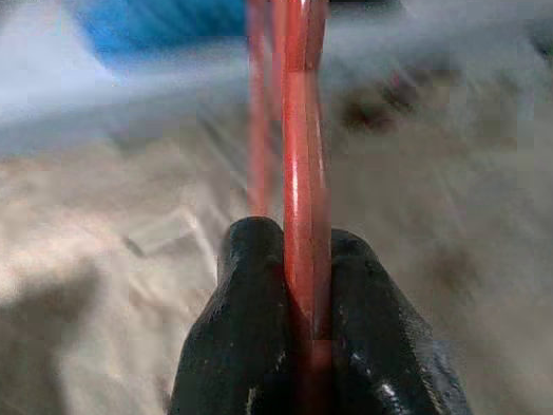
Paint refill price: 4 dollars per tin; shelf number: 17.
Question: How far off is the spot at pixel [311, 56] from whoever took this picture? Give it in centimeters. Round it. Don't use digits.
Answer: Eight centimetres

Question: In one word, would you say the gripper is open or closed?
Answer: Closed

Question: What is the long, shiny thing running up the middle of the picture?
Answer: A red bar

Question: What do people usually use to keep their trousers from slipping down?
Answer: A belt

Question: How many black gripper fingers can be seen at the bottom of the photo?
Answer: Two

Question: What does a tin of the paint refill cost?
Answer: A tin of the paint refill costs 4 dollars.

